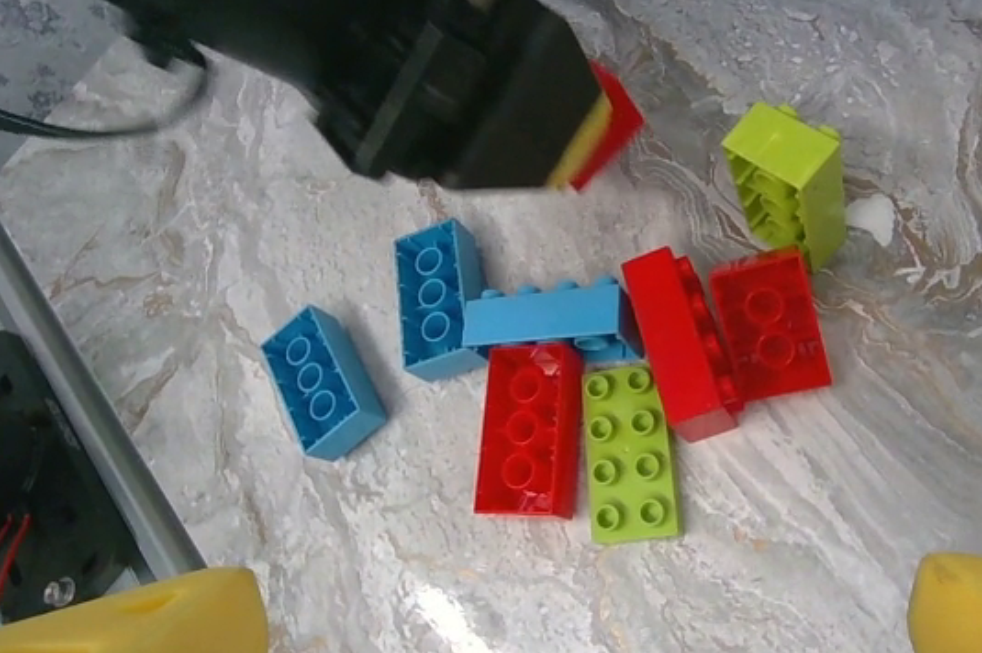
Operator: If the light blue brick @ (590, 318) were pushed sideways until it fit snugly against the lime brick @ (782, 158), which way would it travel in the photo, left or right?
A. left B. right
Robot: B. right
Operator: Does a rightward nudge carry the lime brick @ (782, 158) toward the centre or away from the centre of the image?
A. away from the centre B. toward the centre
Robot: A. away from the centre
